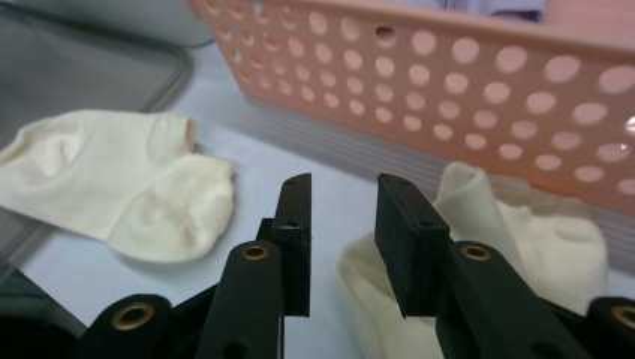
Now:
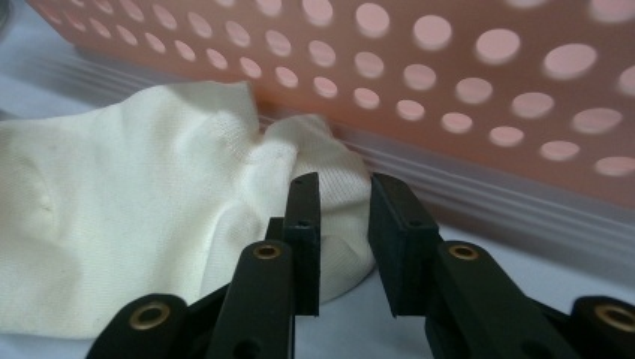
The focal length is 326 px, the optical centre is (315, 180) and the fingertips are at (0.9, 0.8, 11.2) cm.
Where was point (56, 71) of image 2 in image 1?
[236, 116]
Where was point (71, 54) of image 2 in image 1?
[244, 103]
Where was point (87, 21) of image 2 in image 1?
[275, 82]
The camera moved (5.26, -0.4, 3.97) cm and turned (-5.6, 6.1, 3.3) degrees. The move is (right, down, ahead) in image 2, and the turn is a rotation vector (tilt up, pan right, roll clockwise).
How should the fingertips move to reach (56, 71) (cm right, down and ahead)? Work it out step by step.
Same point in image 1: (236, 116)
Lens distortion: small
Corrected for the turn = (236, 116) rotated by (5.6, -6.1, -3.3) degrees = (191, 85)
Parallax in x = 191 - 56 = 135 px
Pixels from centre = 191 - 315 = -124 px
Depth = (focal length * move right - pixels from centre * move ahead) / parallax = (326 * 5.26 - (-124) * 3.97) / 135 = (1714.76 - (-492.28)) / 135 = 2207.04 / 135 = 16.3 cm
Right of the camera: about -13.1 cm
Down from the camera: about -5.5 cm
Offset = (right, down, depth) - fingertips = (-13.1, -5.5, 16.3) - (0.9, 0.8, 11.2) = (-14.0, -6.3, 5.1) cm
Would closing now pinch that exact spot? no
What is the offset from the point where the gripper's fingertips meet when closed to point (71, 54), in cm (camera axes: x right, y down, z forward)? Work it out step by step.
Same point in image 1: (244, 103)
Lens distortion: small
Corrected for the turn = (244, 103) rotated by (5.6, -6.1, -3.3) degrees = (198, 71)
Parallax in x = 198 - 71 = 127 px
Pixels from centre = 198 - 315 = -117 px
Depth = (focal length * move right - pixels from centre * move ahead) / parallax = (326 * 5.26 - (-117) * 3.97) / 127 = (1714.76 - (-464.49)) / 127 = 2179.25 / 127 = 17.2 cm
Right of the camera: about -13.1 cm
Down from the camera: about -6.7 cm
Offset = (right, down, depth) - fingertips = (-13.1, -6.7, 17.2) - (0.9, 0.8, 11.2) = (-14.0, -7.5, 6.0) cm
Would closing now pinch that exact spot? no
